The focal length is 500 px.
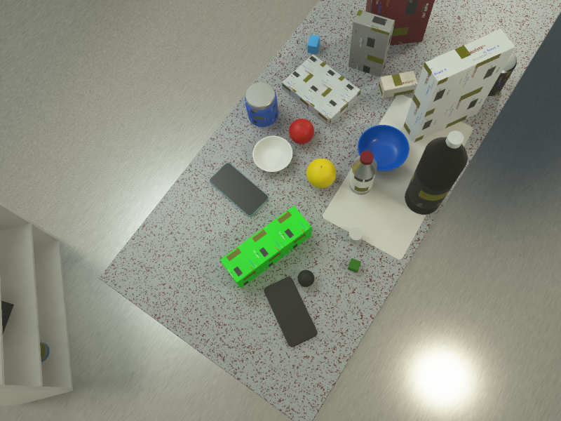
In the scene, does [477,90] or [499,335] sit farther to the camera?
[499,335]

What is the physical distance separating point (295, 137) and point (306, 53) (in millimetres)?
296

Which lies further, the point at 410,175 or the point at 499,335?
the point at 499,335

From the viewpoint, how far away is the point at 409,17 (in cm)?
131.4

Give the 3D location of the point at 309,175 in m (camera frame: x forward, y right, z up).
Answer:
(1.232, 0.071, 0.085)

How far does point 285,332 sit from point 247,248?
0.691 ft

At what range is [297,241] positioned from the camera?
1187 millimetres

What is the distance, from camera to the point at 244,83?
2.12 meters

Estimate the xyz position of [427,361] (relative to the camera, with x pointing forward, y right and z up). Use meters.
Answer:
(1.688, 0.494, -0.508)

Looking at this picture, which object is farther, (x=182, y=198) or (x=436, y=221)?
(x=436, y=221)

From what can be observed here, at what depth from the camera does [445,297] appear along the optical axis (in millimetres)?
1757

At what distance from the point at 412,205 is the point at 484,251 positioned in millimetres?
738

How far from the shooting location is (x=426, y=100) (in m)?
1.14

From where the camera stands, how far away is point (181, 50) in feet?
7.21

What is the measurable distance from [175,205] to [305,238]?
344mm

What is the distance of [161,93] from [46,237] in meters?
0.75

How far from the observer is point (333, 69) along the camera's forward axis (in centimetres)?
139.7

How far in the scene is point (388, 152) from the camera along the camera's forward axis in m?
1.29

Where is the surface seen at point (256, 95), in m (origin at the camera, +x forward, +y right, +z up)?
(1.266, -0.061, 0.289)

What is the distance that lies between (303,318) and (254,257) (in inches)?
7.02

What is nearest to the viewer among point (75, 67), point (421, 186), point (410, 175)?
point (421, 186)

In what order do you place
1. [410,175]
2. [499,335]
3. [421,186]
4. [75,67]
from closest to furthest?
[421,186] < [410,175] < [499,335] < [75,67]

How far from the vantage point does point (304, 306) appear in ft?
3.82
